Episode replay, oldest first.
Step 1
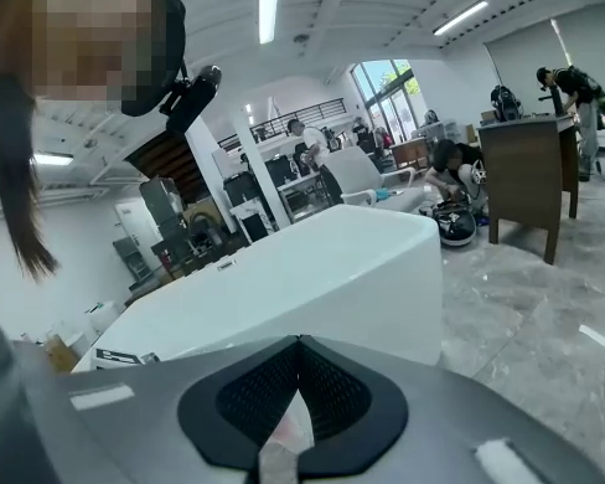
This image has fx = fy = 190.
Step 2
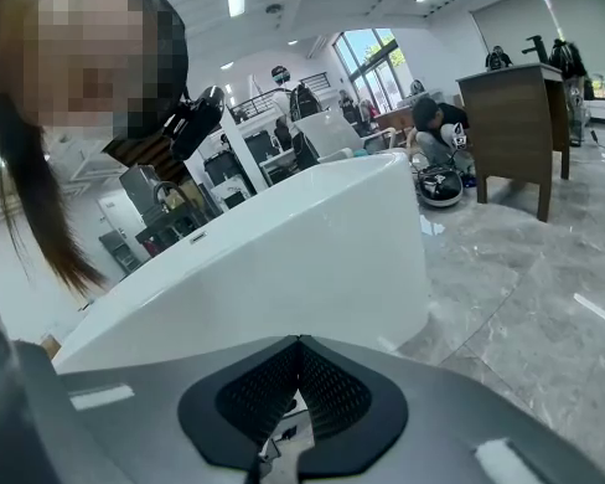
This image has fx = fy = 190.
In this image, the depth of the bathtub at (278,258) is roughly 0.3 m.
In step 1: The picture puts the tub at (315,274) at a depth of 1.0 m.
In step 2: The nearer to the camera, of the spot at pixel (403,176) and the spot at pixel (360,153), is the spot at pixel (403,176).
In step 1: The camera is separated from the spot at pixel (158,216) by 2.9 m.
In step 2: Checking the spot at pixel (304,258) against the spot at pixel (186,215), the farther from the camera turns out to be the spot at pixel (186,215).
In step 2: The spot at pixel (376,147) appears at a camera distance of 1.4 m.
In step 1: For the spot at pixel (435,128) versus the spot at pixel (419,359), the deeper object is the spot at pixel (435,128).
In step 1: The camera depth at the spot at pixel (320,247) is 1.0 m.
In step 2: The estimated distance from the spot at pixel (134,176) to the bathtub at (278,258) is 3.9 m.
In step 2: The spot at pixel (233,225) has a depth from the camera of 0.9 m.
